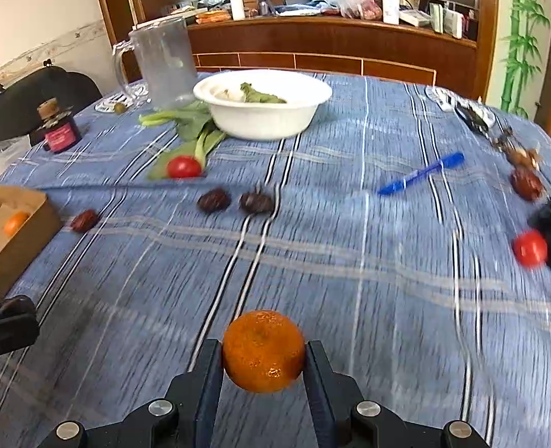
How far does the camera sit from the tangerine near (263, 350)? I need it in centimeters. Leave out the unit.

10.5

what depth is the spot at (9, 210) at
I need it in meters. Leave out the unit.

0.309

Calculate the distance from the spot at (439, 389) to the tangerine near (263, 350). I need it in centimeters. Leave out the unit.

10.6

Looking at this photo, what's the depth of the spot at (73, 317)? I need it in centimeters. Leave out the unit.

18.6

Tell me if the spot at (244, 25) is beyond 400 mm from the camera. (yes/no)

Yes

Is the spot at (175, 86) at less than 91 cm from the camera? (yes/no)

Yes

